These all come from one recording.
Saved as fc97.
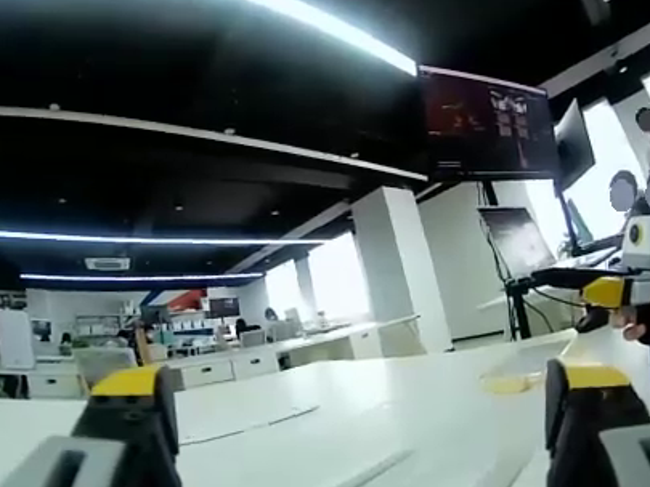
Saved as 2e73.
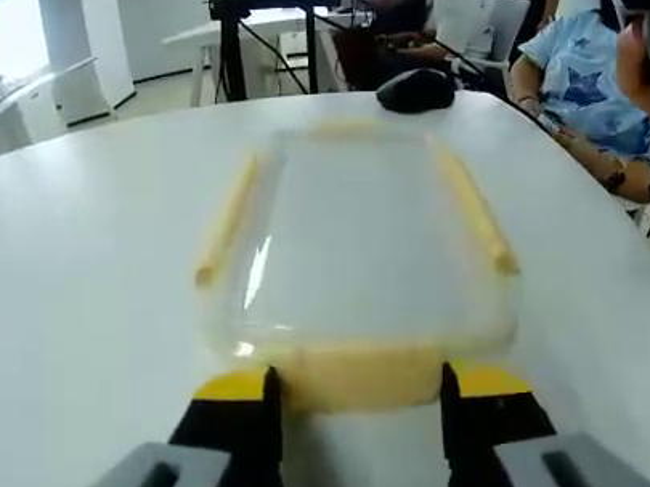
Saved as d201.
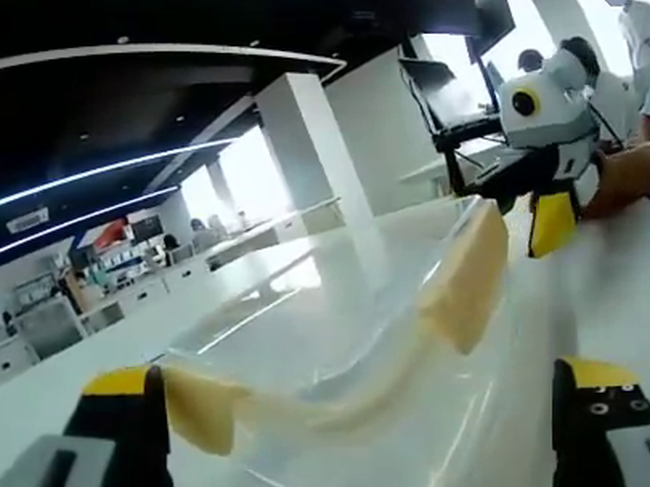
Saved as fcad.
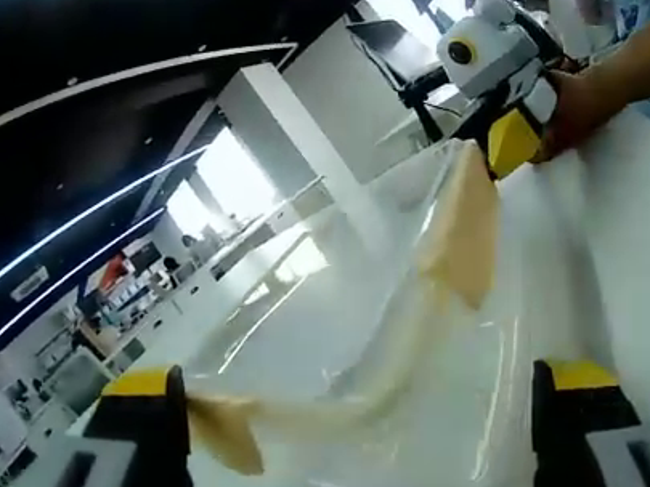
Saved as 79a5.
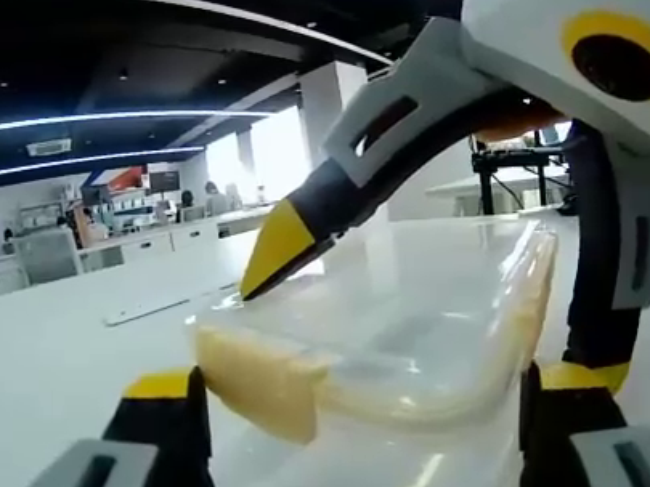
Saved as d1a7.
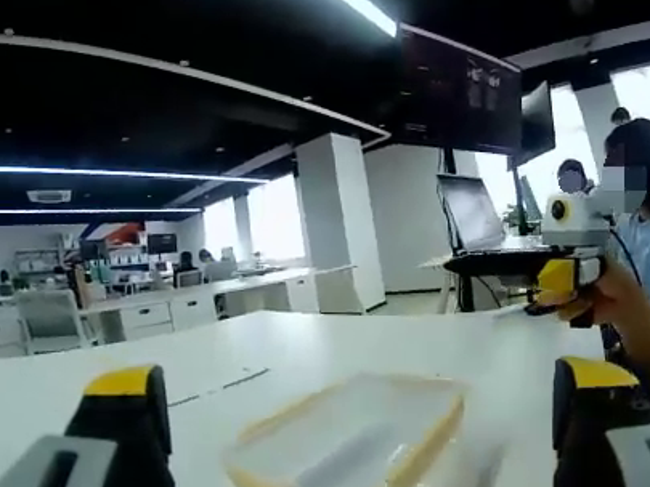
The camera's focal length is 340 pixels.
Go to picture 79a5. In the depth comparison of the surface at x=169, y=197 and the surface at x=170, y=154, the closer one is the surface at x=169, y=197.
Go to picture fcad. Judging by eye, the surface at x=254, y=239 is 3.01 m from the camera.
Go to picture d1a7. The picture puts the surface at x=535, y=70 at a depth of 3.40 m.
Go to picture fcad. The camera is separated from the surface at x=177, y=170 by 5.55 m.
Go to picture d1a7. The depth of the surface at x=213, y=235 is 5.95 m.
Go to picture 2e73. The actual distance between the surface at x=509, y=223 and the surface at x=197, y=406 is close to 0.19 m.
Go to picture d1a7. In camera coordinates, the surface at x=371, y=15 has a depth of 2.03 m.
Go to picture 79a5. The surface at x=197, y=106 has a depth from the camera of 4.95 m.
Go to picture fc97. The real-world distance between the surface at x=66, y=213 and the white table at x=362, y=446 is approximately 5.01 m.
